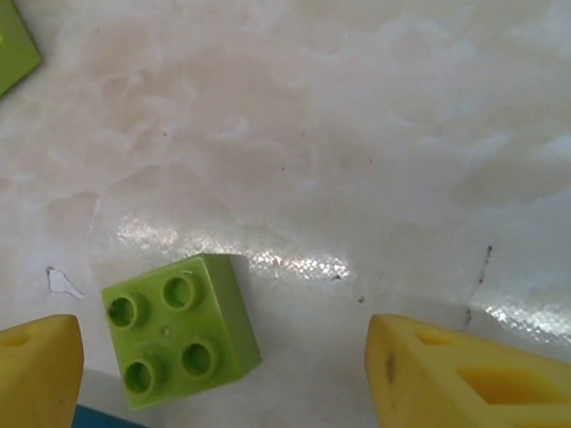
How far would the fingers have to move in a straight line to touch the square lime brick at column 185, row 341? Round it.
about 3 centimetres
